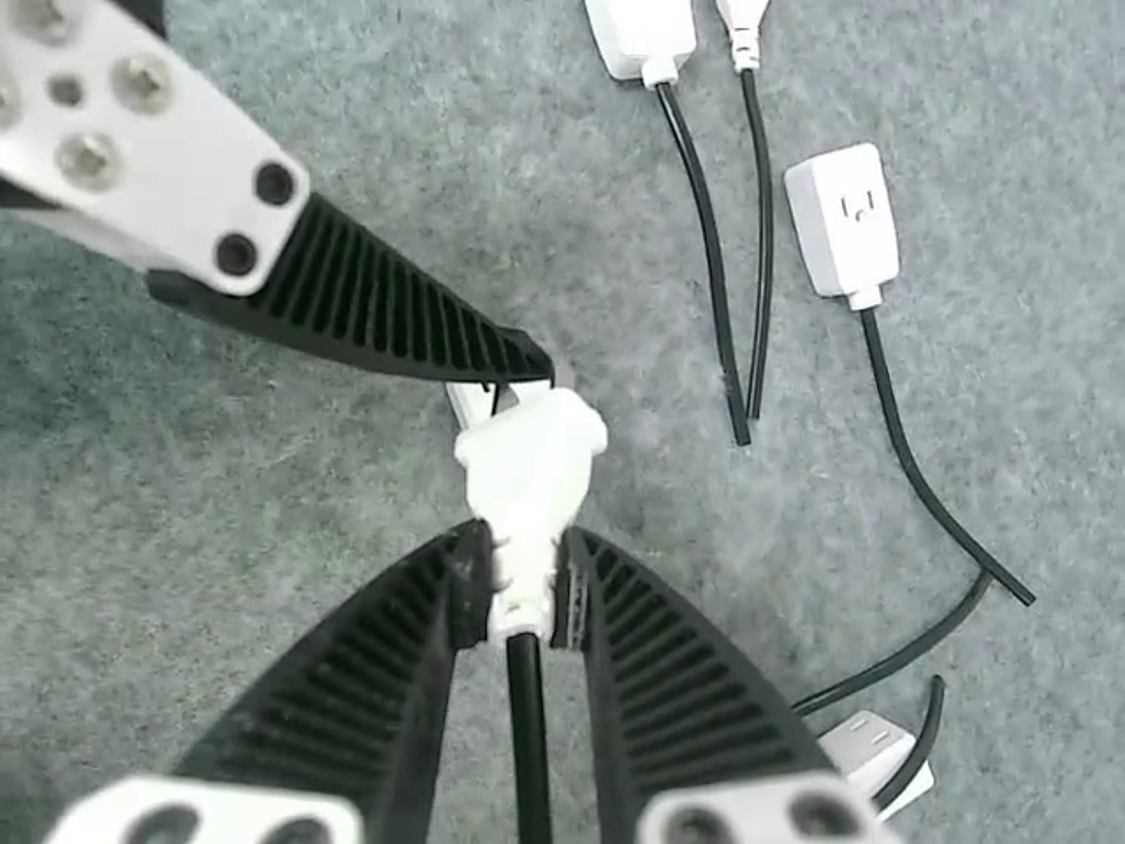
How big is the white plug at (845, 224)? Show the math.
Physical size ~ 5.6 cm
Opposite edges: (828, 153), (865, 307)
Size in pixels = sqrt((865 - 828)**2 + (307 - 153)**2) = 158 px
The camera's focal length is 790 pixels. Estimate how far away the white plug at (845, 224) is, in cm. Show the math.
Depth = focal length * physical size / size in pixels = 790 * 5.6 / 158 = 28.0 cm
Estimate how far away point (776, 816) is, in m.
0.07
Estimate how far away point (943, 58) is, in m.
0.33
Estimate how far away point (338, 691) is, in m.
0.09
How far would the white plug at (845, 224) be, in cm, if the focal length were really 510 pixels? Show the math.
Depth = focal length * physical size / size in pixels = 510 * 5.6 / 158 = 18.1 cm
